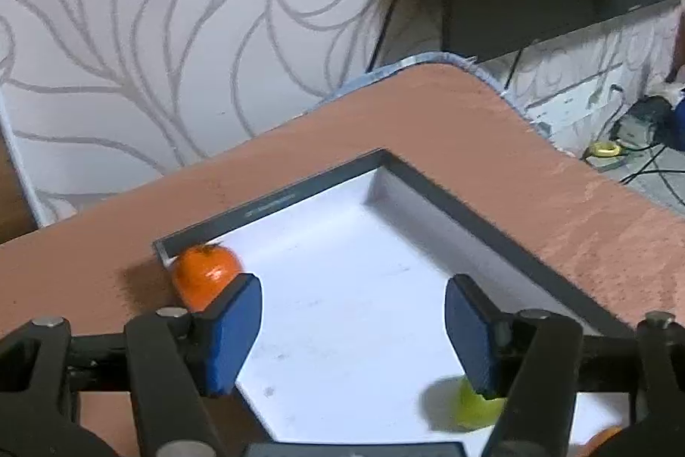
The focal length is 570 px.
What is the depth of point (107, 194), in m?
0.530
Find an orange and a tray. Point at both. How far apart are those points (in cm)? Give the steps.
Orange: pixel (203, 271), depth ~ 30.9 cm
Tray: pixel (515, 248), depth ~ 31.2 cm
Difference in the image plane ~ 17.8 cm
Depth difference = 31.2 - 30.9 = 0.3 cm
Distance = sqrt(difference in the image plane**2 + depth difference**2) = sqrt(17.8**2 + 0.3**2) = 17.8 cm
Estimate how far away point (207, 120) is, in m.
0.567
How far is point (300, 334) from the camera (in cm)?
30.9
